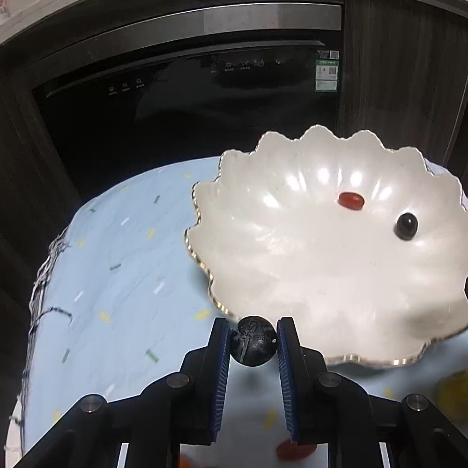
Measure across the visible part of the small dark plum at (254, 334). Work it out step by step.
Actual size ≈ 2.2 cm
Edge pixels: (254, 315), (254, 367)
Size in the image = 367 - 315 = 52 px
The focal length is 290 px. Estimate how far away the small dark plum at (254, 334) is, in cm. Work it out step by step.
Depth = focal length · actual size / size in the image = 290 · 2.2 / 52 = 12.3 cm
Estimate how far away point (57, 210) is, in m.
0.55
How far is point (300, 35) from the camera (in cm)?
38.0
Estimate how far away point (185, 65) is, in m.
0.41
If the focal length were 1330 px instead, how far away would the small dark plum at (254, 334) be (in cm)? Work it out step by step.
Depth = focal length · actual size / size in the image = 1330 · 2.2 / 52 = 56.3 cm
